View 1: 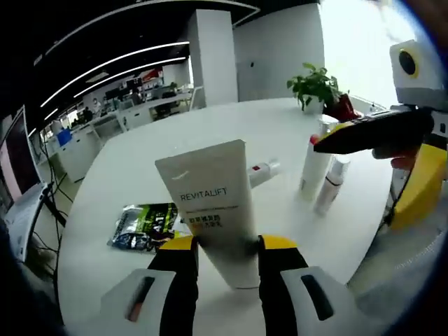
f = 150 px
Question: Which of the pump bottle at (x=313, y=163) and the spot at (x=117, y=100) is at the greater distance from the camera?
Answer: The spot at (x=117, y=100).

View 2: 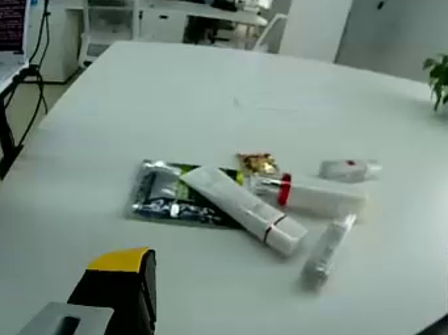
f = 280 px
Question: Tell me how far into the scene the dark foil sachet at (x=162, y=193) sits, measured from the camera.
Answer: 0.384 m.

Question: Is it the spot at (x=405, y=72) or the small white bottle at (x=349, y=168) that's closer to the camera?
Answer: The small white bottle at (x=349, y=168).

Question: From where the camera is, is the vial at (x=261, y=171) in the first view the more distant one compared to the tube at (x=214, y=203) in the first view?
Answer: Yes.

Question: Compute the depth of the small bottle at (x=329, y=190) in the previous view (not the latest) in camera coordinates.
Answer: 0.194 m.

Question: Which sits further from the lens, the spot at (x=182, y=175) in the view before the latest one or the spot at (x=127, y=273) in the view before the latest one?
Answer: The spot at (x=127, y=273) in the view before the latest one.

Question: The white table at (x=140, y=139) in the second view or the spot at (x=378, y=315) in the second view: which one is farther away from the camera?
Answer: The white table at (x=140, y=139) in the second view.

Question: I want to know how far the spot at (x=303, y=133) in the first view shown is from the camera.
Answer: 0.548 m.

